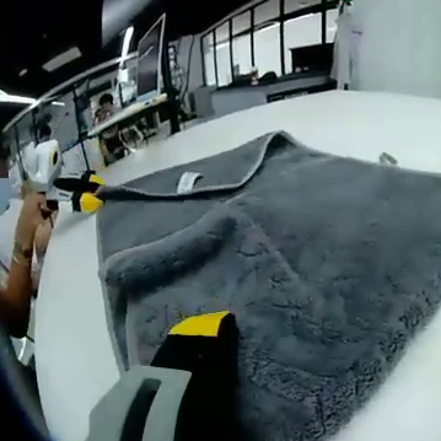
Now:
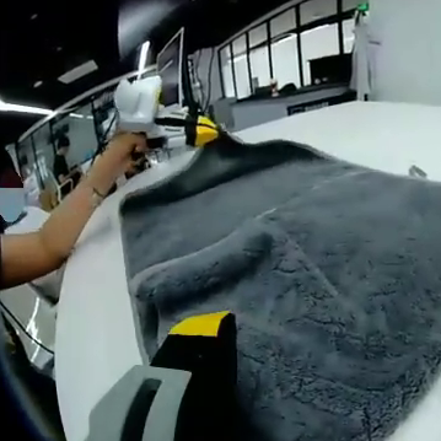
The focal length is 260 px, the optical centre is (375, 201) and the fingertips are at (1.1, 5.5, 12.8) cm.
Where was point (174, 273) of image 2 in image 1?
[141, 257]
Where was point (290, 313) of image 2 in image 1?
[249, 297]
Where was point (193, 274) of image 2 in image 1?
[158, 258]
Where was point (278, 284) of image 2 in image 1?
[239, 267]
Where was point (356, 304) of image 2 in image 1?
[314, 288]
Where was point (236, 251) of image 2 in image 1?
[201, 234]
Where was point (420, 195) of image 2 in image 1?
[388, 182]
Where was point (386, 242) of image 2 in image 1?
[348, 227]
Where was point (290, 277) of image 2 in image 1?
[251, 260]
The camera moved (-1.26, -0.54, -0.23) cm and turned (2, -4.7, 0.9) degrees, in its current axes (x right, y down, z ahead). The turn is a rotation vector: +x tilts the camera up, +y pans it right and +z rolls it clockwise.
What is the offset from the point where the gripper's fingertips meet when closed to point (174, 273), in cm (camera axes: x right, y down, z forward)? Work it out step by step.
In image 1: (141, 257)
Lens distortion: too large to triangulate
Depth by eye ≈ 14.5 cm
Right of the camera ≈ -15.0 cm
Down from the camera ≈ 5.4 cm
Offset = (right, down, depth) − fingertips = (-15.0, 5.4, 14.5) − (1.1, 5.5, 12.8) = (-16.1, -0.1, 1.7) cm
Between the fingers? no
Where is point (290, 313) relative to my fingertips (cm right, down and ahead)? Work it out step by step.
In image 1: (249, 297)
Lens distortion: too large to triangulate
Depth by eye ≈ 14.9 cm
Right of the camera ≈ -5.5 cm
Down from the camera ≈ 7.2 cm
Offset = (right, down, depth) − fingertips = (-5.5, 7.2, 14.9) − (1.1, 5.5, 12.8) = (-6.6, 1.7, 2.1) cm
Between the fingers? no
